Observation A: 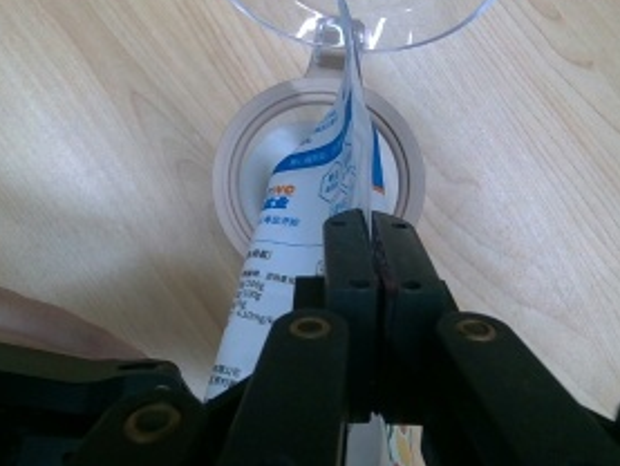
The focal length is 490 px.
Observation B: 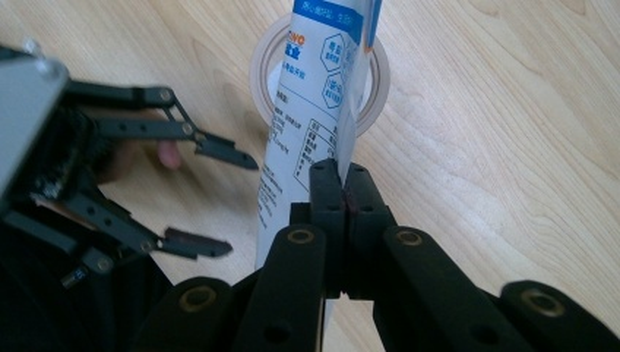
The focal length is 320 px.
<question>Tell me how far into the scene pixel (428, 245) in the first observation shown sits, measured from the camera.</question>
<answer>273 mm.</answer>
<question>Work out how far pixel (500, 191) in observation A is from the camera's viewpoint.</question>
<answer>273 mm.</answer>
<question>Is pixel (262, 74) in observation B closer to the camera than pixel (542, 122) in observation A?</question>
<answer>Yes.</answer>
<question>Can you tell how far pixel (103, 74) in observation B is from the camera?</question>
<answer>266 mm.</answer>
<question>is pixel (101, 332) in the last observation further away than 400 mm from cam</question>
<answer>No.</answer>
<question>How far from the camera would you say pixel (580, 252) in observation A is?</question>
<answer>274 mm.</answer>
